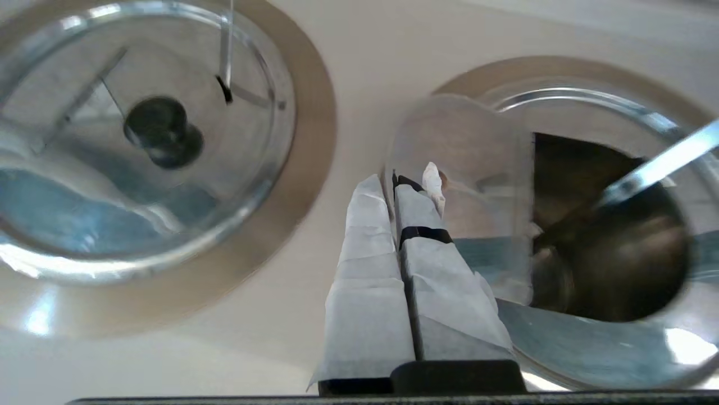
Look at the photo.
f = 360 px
- the twin lid at pixel (x=141, y=168) range from camera: 0.263 metres
- the spot at pixel (x=182, y=133) distance from viewpoint: 0.262 metres
- the spot at pixel (x=301, y=88) camera distance: 0.295 metres
- the spot at pixel (x=153, y=300) or the spot at pixel (x=594, y=64) in front: the spot at pixel (x=153, y=300)
